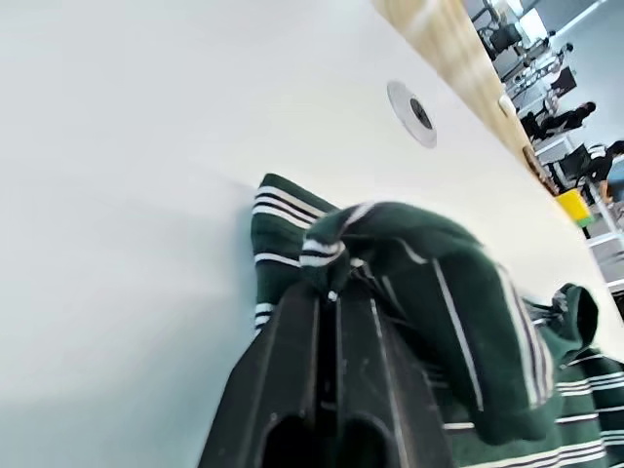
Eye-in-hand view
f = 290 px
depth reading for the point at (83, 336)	6.6 cm.
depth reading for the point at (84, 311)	6.8 cm.
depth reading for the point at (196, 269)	8.9 cm.
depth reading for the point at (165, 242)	8.7 cm.
